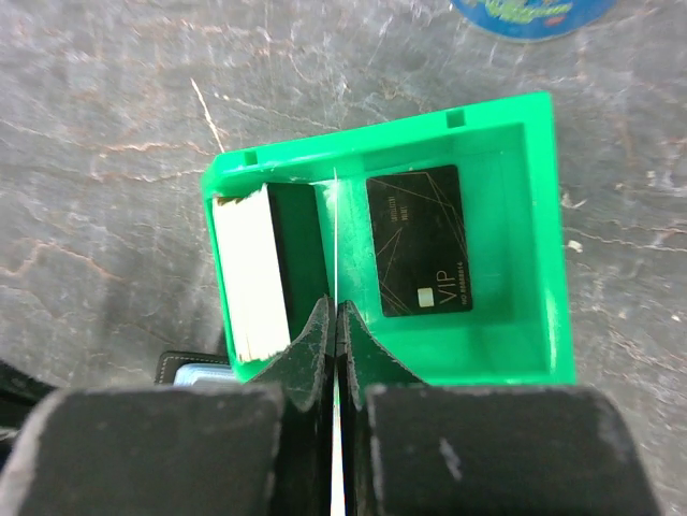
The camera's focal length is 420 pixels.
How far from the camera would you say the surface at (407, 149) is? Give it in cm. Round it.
19
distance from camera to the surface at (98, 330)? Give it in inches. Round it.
13
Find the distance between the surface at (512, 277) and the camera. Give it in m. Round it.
0.24
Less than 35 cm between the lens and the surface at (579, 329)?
yep
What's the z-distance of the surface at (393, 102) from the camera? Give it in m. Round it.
0.25
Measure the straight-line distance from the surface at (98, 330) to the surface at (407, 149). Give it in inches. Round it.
11
